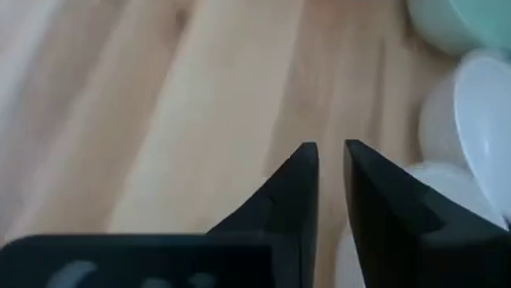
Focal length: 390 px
How far are the fingers' ends from the bowl @ (x=486, y=126), in cm? A rough figure will do. Answer in JSON. Answer: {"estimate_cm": 34}
